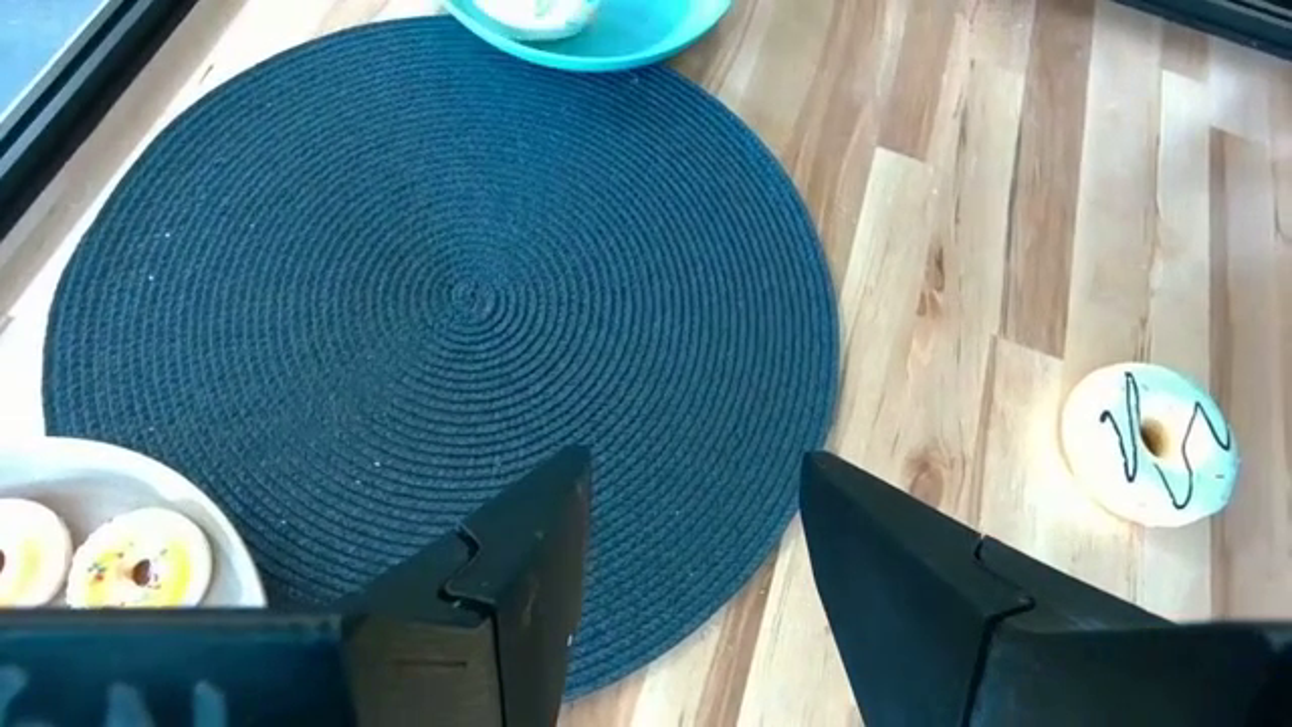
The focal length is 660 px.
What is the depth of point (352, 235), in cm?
33.8
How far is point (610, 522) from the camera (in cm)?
30.5
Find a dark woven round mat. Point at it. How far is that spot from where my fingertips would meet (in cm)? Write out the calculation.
Where the fingertips would meet: at (711, 484), depth ≈ 11.0 cm
Dark woven round mat: at (447, 303), depth ≈ 33.2 cm
Forward = object depth − fingertip depth = 33.2 − 11.0 = 22.2 cm
Right of the fingertips ≈ -11.4 cm
Down from the fingertips ≈ -5.3 cm
Distance = √(forward² + right² + down²) = √(22.2² + (-11.4)² + (-5.3)²) = 25.5 cm
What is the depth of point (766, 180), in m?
0.380
